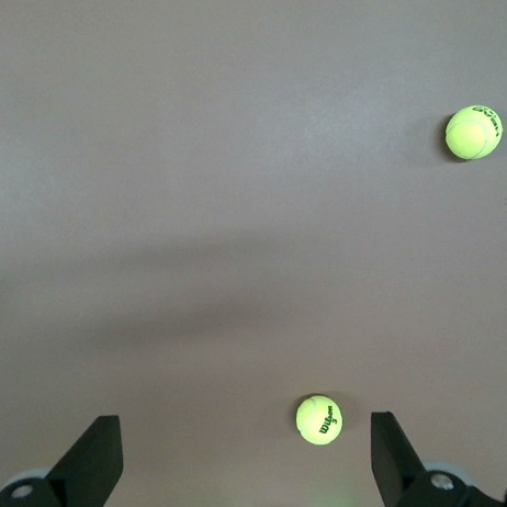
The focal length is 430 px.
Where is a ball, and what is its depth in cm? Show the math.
Pixel: (473, 131)
Opposite edges: (474, 105), (474, 158)
Size in the image = 158 - 105 = 53 px
True size ~ 6.5 cm
Depth = focal length * true size / size in the image = 430 * 6.5 / 53 = 52.7 cm
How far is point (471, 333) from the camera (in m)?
0.640
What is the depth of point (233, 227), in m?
0.608
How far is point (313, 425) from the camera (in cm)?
61.0
